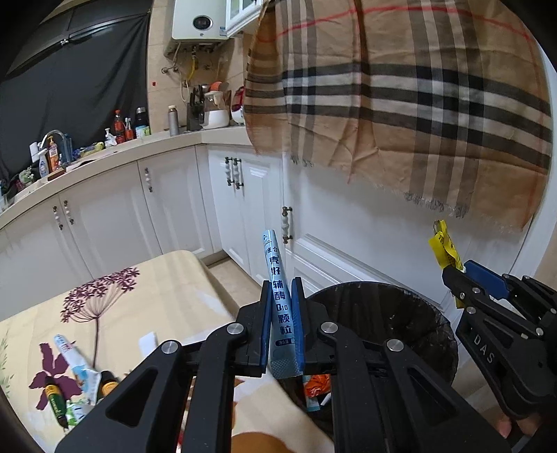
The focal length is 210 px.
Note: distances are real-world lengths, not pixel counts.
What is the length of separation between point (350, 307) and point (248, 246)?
25.80 inches

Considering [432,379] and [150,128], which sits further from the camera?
[150,128]

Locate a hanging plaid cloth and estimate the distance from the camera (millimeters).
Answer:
(400,105), 231 millimeters

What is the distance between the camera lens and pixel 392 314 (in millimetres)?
339

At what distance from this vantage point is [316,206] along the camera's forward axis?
52.4cm

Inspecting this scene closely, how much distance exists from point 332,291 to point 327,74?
0.385 meters

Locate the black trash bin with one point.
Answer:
(382, 303)

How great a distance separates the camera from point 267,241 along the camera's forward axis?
0.133m

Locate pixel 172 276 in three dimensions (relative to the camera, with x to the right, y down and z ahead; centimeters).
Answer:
(-15.5, 6.1, 27.2)

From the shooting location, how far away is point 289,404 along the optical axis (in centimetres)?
13.3

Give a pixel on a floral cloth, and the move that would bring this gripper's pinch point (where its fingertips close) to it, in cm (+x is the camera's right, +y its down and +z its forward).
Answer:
(157, 289), offset (-16.9, 4.1, 11.8)

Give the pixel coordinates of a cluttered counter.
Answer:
[104,146]

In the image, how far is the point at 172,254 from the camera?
0.318 metres

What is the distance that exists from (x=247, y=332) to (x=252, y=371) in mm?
17

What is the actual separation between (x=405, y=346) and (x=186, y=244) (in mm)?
1183

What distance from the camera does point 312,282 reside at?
64.3cm

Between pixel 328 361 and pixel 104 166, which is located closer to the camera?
pixel 328 361

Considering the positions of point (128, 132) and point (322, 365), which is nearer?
point (322, 365)

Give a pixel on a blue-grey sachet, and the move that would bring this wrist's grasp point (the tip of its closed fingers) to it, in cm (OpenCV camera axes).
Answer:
(279, 300), offset (-0.1, -0.1, -2.6)

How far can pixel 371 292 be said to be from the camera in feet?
1.148

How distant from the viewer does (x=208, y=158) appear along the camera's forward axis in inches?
38.38

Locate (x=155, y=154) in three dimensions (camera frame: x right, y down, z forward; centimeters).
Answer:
(-57.1, -36.1, 79.8)
